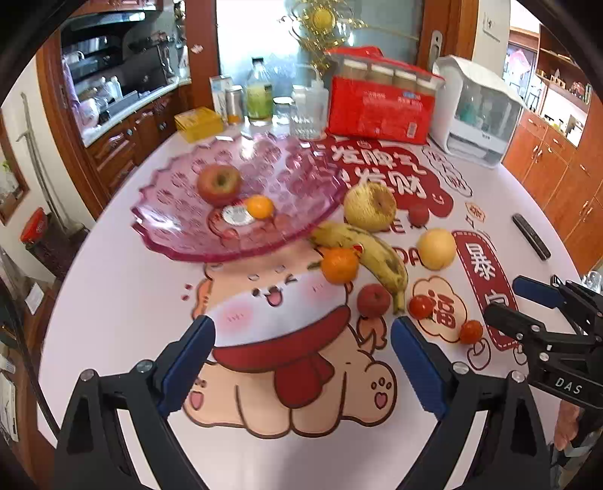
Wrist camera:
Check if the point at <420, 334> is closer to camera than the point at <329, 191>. yes
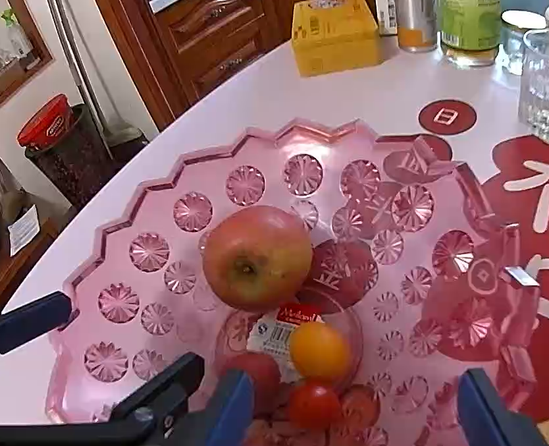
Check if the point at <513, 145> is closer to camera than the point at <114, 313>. no
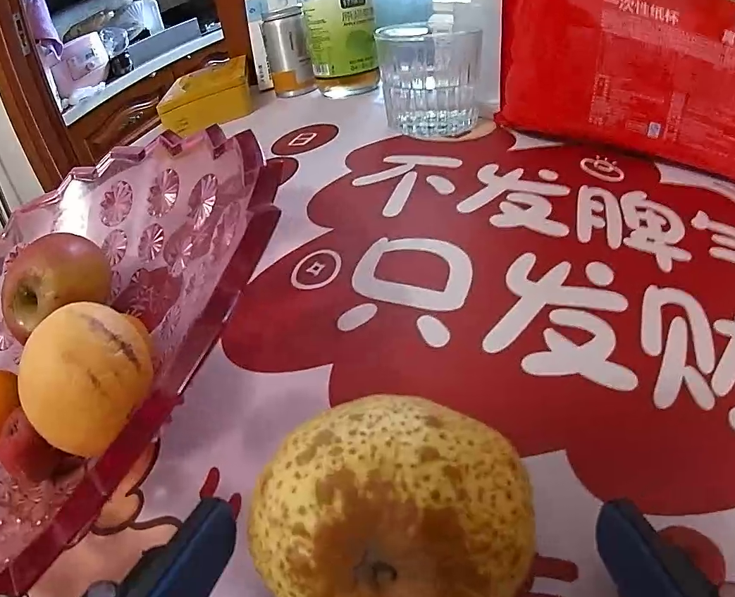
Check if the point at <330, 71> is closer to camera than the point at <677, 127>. no
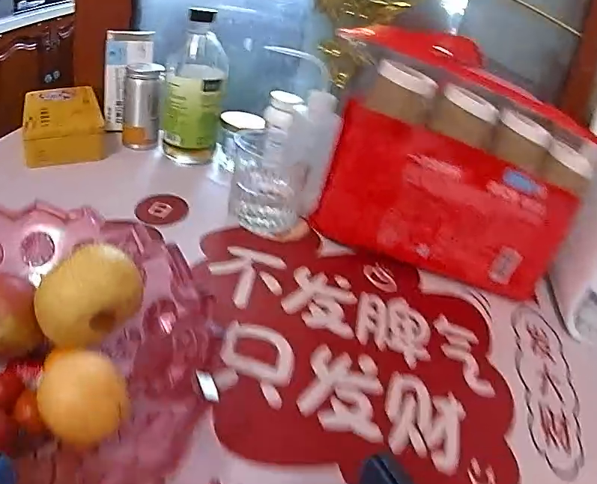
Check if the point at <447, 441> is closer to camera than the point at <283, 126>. yes
